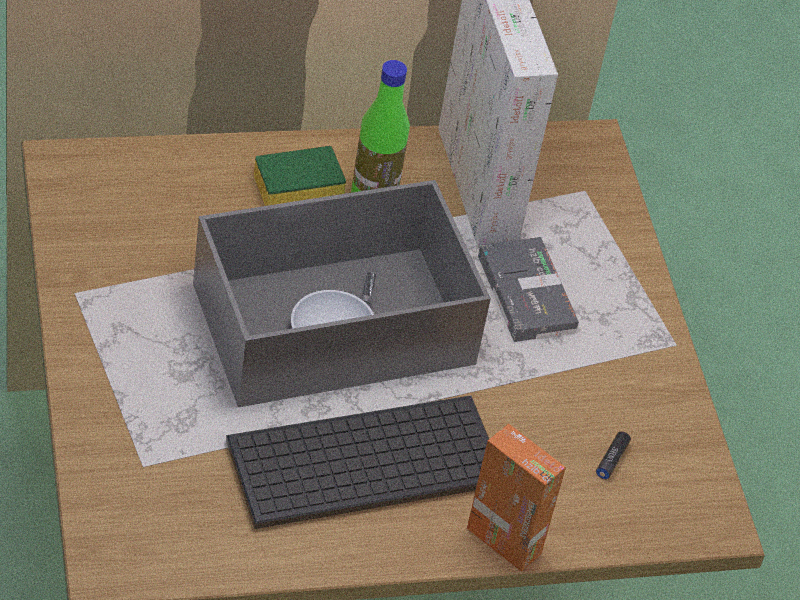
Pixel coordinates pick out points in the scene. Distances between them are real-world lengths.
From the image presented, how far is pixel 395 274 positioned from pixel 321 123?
0.406 meters

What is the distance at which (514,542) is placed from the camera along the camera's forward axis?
2638 mm

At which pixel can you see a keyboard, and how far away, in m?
[359,461], 2.714 m

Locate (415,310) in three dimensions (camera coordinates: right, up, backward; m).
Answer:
(0.018, -0.012, -2.743)

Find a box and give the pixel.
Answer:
(515,497)

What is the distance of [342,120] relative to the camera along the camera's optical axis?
128.76 inches

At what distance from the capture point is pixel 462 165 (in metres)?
3.026

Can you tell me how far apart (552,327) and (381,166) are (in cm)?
29.3

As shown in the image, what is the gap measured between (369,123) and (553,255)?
0.298m

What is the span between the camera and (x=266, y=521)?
2.647 meters

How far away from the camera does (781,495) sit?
3627 mm

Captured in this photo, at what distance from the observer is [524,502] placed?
2.585 meters

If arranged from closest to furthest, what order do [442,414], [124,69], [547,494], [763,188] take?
1. [547,494]
2. [442,414]
3. [124,69]
4. [763,188]

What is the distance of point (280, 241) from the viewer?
9.429 ft

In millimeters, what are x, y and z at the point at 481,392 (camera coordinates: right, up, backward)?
(98, -111, -2831)

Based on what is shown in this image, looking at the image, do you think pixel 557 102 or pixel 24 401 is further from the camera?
pixel 24 401

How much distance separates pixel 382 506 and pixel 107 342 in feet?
1.295

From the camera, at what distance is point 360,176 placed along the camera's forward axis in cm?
296.4
